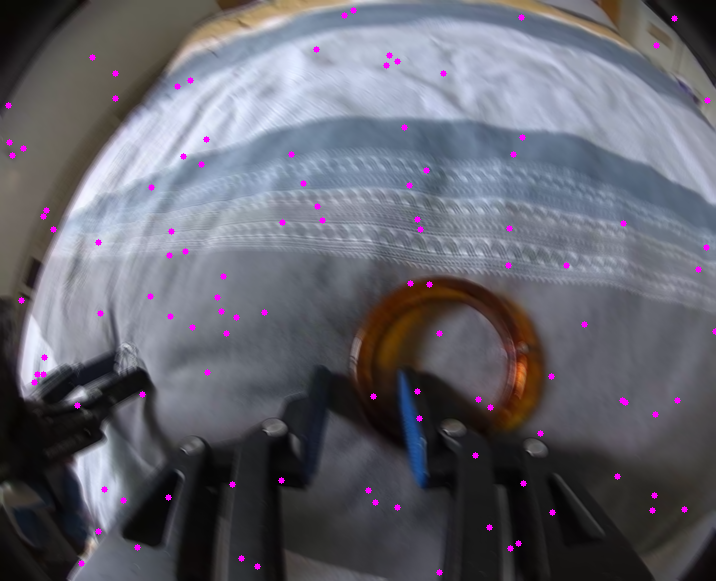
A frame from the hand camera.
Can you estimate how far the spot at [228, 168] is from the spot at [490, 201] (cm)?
Measured in 3D, the distance from the spot at [490, 201] to the spot at [228, 168] is 19 cm.
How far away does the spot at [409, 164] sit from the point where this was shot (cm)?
Seen from the camera, the spot at [409, 164] lies at a depth of 14 cm.
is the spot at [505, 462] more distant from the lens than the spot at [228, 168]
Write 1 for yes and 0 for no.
0
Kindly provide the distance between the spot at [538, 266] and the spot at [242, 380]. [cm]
The spot at [242, 380] lies at a distance from the spot at [538, 266] of about 15 cm.
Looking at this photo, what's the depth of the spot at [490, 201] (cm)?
The z-distance from the camera to the spot at [490, 201] is 12 cm.
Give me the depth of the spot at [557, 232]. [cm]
Looking through the camera, the spot at [557, 232] is about 11 cm away.
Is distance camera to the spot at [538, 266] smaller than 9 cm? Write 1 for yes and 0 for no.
0
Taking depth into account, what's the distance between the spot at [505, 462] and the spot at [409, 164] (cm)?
The distance separating the spot at [505, 462] and the spot at [409, 164] is roughly 15 cm.
